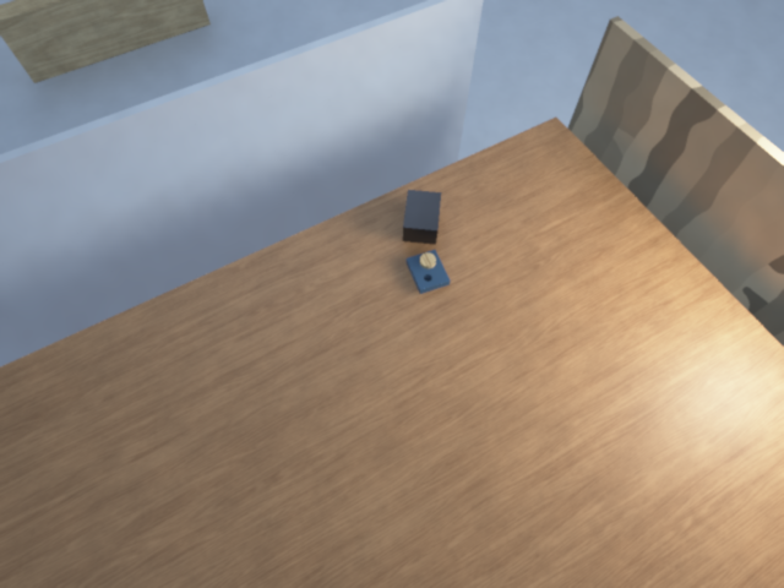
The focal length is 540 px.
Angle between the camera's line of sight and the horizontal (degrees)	62
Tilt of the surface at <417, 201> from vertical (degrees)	90
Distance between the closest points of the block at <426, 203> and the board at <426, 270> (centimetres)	2.0
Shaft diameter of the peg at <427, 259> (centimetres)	2.8
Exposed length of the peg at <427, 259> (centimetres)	0.8
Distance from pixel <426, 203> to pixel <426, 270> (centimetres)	12.7
